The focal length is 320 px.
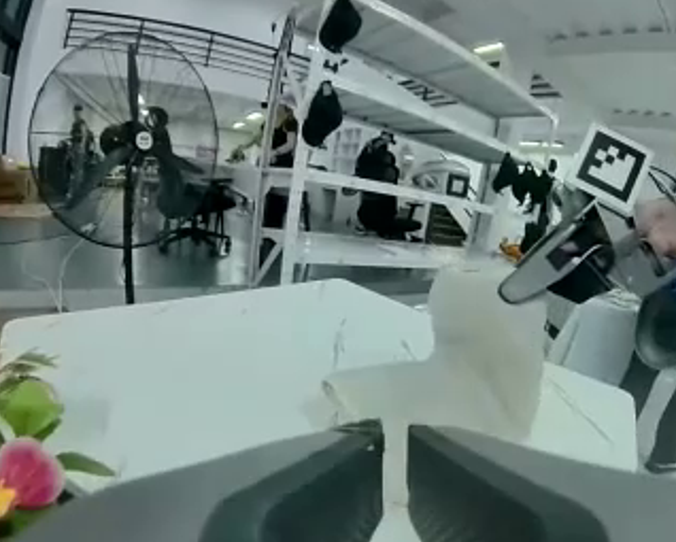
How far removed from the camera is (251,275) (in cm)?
193.2

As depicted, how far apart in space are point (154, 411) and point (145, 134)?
1092mm

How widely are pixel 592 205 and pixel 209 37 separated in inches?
300.39

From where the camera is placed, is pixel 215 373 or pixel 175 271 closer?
pixel 215 373

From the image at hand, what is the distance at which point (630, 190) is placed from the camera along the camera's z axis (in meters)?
0.20

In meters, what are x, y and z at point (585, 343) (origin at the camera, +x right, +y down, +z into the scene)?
(1.237, 0.373, 1.306)

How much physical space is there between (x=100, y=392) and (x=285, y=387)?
20.5 centimetres

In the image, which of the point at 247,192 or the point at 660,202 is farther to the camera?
the point at 247,192

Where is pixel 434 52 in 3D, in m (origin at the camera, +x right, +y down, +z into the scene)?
(0.505, -1.242, 1.544)

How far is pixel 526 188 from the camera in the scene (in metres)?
1.99

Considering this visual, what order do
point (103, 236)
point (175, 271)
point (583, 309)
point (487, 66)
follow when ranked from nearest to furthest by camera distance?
point (103, 236)
point (583, 309)
point (487, 66)
point (175, 271)

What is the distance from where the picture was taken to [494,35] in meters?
2.26

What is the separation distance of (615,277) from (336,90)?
139.5 cm

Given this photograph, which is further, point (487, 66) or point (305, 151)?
point (487, 66)

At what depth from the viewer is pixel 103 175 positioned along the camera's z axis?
1.00 meters

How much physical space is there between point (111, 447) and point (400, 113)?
1.79m

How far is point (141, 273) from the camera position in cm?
196.2

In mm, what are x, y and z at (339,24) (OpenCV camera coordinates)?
(-27, -1001, 1127)

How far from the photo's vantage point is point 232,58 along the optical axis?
5.94 meters

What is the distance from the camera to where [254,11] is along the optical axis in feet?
18.15

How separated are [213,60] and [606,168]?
7536mm

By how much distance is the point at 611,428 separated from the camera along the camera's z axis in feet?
0.99

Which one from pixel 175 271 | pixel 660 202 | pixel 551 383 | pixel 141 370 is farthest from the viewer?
pixel 175 271
